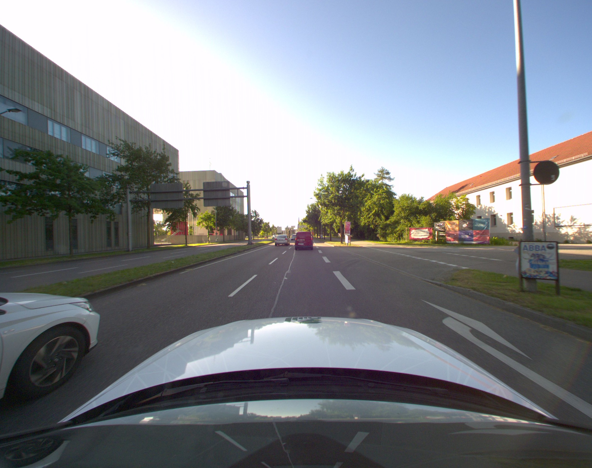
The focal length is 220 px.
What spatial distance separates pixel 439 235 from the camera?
25.9 meters

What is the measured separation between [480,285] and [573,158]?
29.4 meters

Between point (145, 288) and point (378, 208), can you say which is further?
point (378, 208)

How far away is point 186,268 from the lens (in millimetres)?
9689

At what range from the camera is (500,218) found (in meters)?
32.3

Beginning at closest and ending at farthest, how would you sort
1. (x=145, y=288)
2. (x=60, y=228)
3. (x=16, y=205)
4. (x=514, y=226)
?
(x=145, y=288) → (x=16, y=205) → (x=60, y=228) → (x=514, y=226)

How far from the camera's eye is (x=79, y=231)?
27.5m

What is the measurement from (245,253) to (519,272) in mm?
16281

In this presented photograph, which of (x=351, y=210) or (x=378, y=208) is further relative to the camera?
(x=378, y=208)

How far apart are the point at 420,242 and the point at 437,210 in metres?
5.96

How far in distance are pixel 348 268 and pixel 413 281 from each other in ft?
10.3

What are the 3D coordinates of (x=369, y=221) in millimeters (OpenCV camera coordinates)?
(13048, -2120, 41692)

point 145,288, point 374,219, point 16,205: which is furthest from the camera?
point 374,219

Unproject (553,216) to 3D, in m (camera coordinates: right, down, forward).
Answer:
(28.35, -1.78, 24.76)

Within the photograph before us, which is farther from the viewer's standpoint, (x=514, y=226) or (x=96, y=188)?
(x=514, y=226)

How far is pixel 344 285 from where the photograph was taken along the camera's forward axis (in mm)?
6463

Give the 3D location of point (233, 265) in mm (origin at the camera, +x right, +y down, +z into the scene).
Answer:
(-3318, 1619, 11106)

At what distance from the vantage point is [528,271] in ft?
17.5

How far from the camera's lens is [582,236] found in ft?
72.4

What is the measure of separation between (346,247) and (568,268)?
15.9m

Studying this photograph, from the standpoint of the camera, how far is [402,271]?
885 centimetres

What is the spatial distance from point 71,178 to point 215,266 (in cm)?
2095

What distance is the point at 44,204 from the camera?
17646 mm
